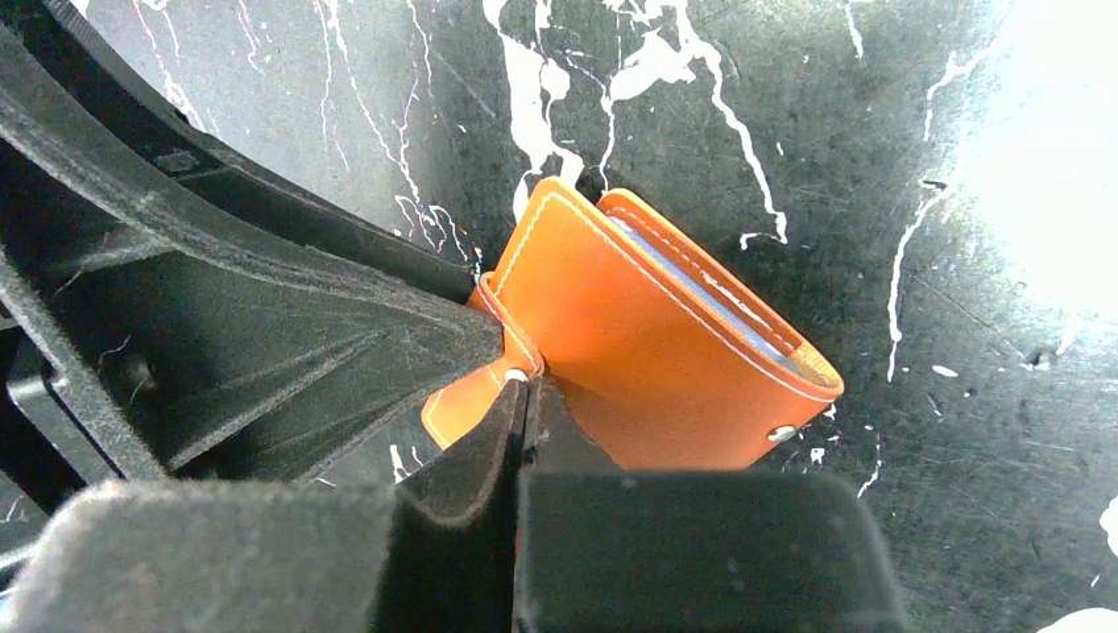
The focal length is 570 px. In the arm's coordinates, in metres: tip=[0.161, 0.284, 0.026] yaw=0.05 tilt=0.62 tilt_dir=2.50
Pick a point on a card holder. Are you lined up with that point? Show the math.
Card holder: pixel (661, 343)
Spot straight below the gripper: (569, 350)
Offset right in the image ≈ 0.032 m
Offset up in the image ≈ 0.020 m
Image right, in the arm's axes = (cos(yaw), sin(yaw)) = (cos(0.05), sin(0.05)) = (0.999, 0.050)
Image up, in the arm's axes = (-sin(yaw), cos(yaw)) = (-0.050, 0.999)
Move = offset right × image right + offset up × image up = 0.032 × (0.999, 0.050) + 0.020 × (-0.050, 0.999) = (0.031, 0.022) m
New position = tip + move = (0.161, 0.284) + (0.031, 0.022) = (0.192, 0.306) m
Distance to move = √(0.031² + 0.022²) = 0.038 m
Lined up (within 0.02 m)? 0.038 ≥ 0.02, so no
